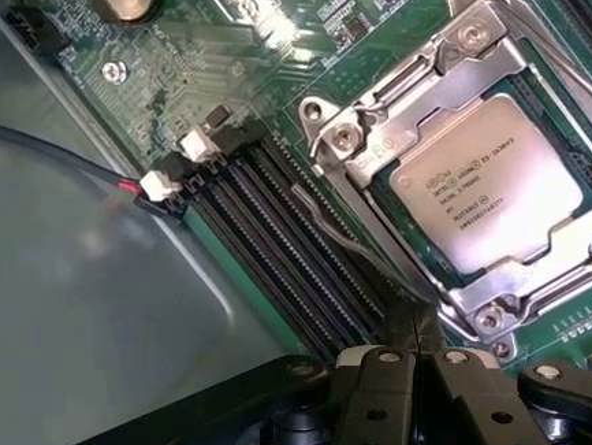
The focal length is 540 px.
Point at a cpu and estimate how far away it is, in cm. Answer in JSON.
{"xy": [484, 196], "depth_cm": 15.2}
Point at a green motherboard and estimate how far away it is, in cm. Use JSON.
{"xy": [260, 51], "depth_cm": 16.5}
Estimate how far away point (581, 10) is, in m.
0.138
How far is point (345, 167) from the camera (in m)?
0.161
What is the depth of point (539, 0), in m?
0.142
